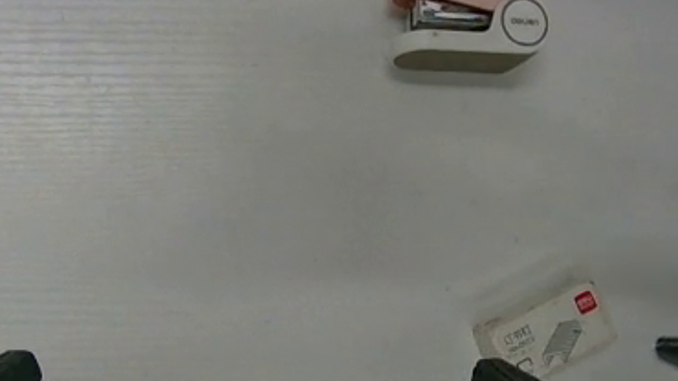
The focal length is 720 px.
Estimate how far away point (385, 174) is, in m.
0.306
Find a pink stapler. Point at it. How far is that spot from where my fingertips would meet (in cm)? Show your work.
Where the fingertips would meet: at (250, 369), depth ≈ 14.9 cm
Pink stapler: at (473, 21), depth ≈ 29.3 cm
Ahead = object depth - fingertip depth = 29.3 - 14.9 = 14.4 cm
Right of the fingertips ≈ 8.6 cm
Down from the fingertips ≈ -12.6 cm
Total distance = sqrt(ahead^2 + right^2 + down^2) = sqrt(14.4^2 + 8.6^2 + (-12.6)^2) = 21.0 cm
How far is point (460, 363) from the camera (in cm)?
31.0
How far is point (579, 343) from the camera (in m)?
0.304
